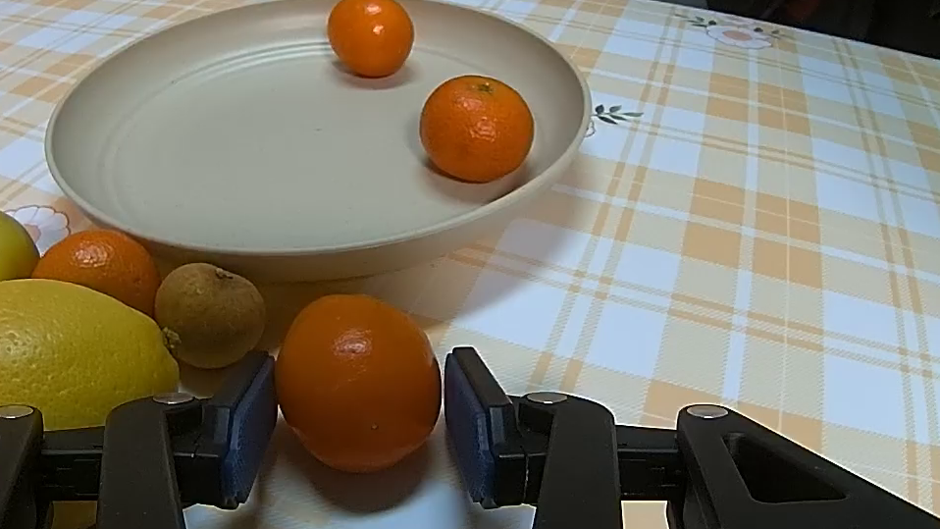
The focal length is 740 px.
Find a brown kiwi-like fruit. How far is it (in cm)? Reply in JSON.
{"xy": [211, 318], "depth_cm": 17.4}
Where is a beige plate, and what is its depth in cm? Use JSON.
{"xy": [160, 185], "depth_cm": 25.4}
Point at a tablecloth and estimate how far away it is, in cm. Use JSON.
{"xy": [788, 274], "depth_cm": 20.1}
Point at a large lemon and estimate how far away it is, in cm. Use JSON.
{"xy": [32, 362], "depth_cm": 12.4}
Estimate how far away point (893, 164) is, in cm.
24.8
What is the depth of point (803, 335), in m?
0.18
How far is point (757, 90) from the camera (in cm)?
30.4
